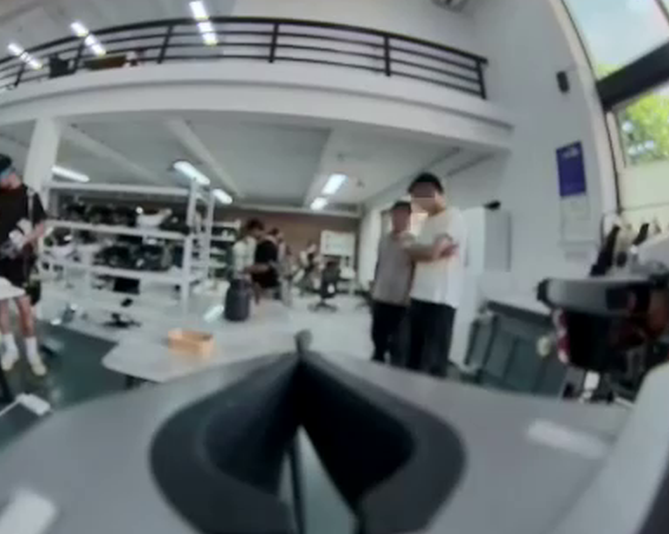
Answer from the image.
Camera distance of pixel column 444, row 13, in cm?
261.9 cm

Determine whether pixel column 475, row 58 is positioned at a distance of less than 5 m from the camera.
yes

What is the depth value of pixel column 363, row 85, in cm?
209.5 cm

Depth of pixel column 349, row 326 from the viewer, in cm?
474.1 cm

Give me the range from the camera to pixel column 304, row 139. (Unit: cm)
329.1 cm

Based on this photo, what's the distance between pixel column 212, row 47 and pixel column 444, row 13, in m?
3.285 m

